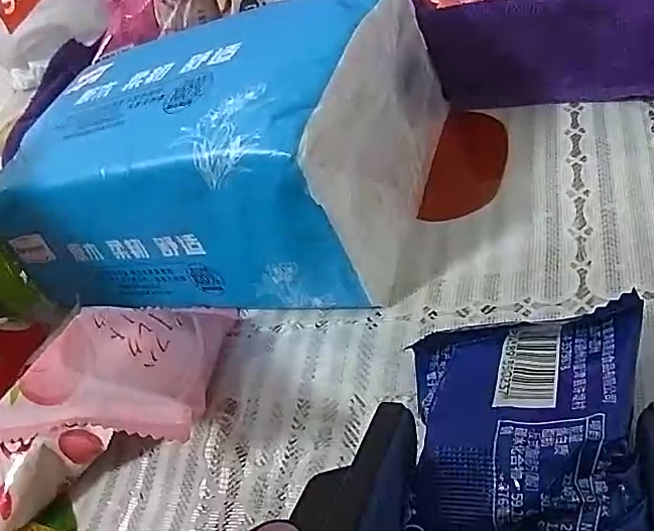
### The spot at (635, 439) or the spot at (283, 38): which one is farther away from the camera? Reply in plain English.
The spot at (283, 38) lies farther out.

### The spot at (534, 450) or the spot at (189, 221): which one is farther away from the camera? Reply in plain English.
The spot at (189, 221) lies farther out.

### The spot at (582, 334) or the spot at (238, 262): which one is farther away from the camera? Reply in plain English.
The spot at (238, 262) lies farther out.

